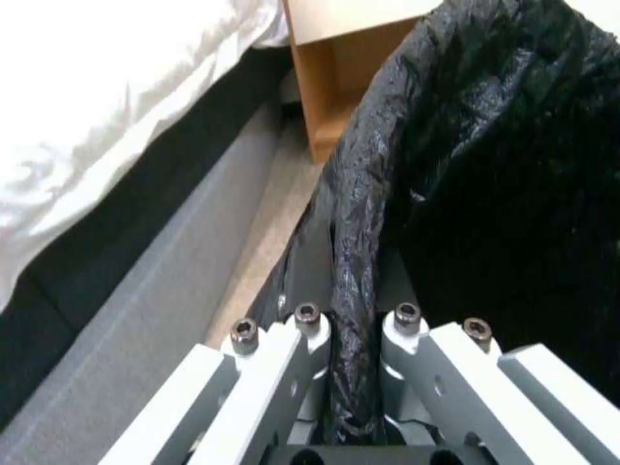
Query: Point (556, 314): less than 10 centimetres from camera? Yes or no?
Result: no
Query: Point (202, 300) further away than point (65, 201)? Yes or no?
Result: yes
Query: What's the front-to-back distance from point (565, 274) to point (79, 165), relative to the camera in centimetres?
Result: 21.0 centimetres
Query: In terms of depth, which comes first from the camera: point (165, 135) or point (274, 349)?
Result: point (274, 349)
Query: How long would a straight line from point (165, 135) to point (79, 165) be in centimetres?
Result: 18.0 centimetres
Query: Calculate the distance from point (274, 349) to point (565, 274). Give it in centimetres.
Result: 19.2 centimetres
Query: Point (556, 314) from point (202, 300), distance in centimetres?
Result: 59.2 centimetres
